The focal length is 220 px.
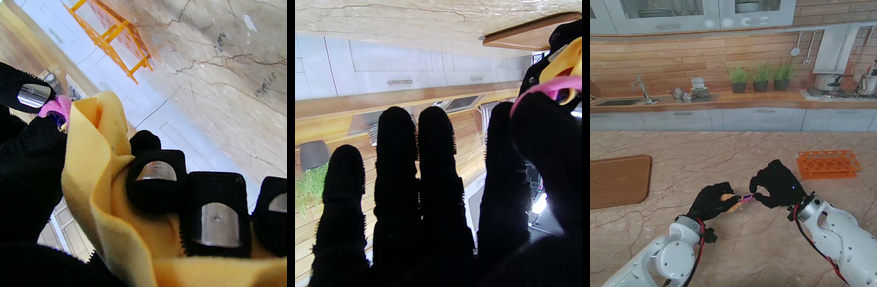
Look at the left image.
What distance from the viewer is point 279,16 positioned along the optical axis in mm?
116

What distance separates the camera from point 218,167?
1.654 ft

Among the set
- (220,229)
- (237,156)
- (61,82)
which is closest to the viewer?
(220,229)

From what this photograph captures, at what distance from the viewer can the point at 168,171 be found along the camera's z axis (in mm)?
76

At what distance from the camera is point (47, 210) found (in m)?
0.071

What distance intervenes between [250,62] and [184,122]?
0.409 metres

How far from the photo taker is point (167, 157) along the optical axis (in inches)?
3.23

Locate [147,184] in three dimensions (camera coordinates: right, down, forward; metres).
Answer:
(0.002, 0.014, 0.072)

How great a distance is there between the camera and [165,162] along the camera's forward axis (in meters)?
0.079

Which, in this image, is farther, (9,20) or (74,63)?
(9,20)

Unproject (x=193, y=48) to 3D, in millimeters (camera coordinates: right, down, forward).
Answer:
(56, -105, 240)

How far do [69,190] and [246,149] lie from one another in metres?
0.328

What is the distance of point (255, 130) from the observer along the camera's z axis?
25.5cm

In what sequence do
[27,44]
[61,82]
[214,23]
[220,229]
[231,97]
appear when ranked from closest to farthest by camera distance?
1. [220,229]
2. [214,23]
3. [231,97]
4. [61,82]
5. [27,44]

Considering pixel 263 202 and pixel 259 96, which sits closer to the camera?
pixel 263 202

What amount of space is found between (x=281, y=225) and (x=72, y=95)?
749 millimetres

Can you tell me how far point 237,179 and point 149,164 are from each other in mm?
32

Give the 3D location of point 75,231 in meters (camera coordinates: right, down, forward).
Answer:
(-0.169, 0.222, 0.560)

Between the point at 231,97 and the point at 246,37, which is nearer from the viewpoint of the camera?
the point at 246,37

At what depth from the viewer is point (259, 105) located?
0.672 ft

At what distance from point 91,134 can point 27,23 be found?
3.426 ft

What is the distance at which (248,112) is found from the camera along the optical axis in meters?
0.236

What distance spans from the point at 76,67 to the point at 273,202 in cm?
81.3
